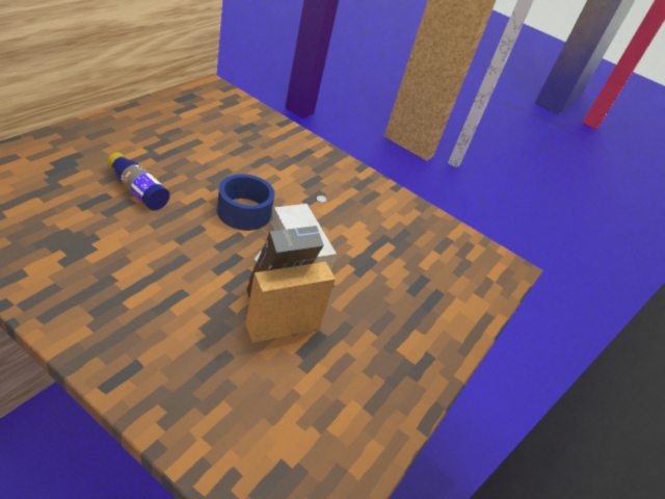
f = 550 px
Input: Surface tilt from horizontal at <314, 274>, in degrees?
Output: 0°
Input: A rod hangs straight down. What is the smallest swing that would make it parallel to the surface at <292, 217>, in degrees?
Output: 90°
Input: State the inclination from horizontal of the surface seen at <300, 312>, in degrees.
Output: 90°
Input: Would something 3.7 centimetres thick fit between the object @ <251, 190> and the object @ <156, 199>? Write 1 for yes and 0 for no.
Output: 1
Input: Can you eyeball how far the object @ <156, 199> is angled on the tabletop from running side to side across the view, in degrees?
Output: 43°
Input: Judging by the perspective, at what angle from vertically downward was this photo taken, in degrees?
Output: 49°
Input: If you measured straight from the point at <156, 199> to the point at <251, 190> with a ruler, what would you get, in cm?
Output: 16.4 centimetres
